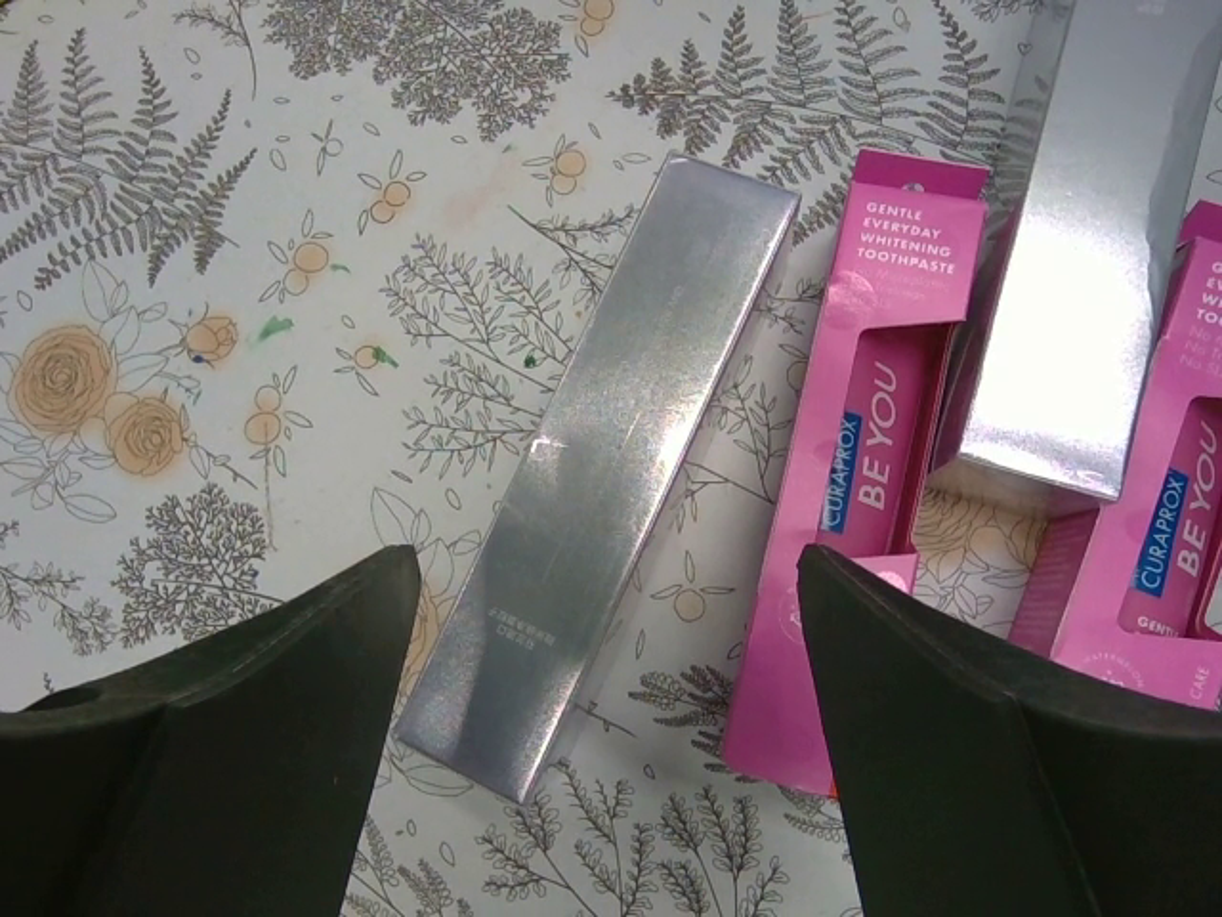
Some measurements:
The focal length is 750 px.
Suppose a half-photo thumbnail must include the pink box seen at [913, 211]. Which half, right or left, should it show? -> right
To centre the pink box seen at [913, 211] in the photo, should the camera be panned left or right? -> right
